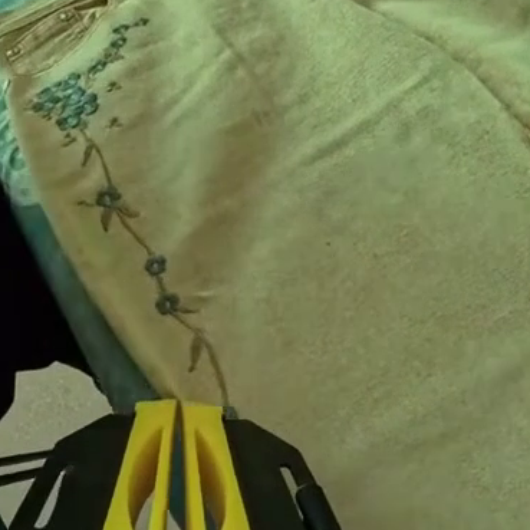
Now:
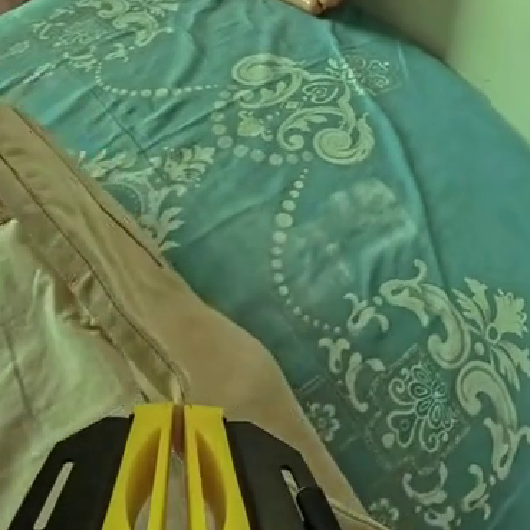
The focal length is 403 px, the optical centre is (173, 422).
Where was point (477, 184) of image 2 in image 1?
out of view
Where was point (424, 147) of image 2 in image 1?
out of view
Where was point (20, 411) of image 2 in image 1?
[262, 108]
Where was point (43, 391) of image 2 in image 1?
[299, 81]
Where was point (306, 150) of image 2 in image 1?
out of view
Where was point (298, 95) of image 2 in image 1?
out of view
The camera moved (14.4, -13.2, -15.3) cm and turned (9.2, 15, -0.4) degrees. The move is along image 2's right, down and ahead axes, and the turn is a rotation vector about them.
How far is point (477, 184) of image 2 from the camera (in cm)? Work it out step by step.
Same point in image 1: out of view, so can't triangulate
Depth by eye ~ 36.8 cm
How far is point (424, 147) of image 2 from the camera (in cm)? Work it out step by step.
Same point in image 1: out of view, so can't triangulate
Depth by eye ~ 38.0 cm
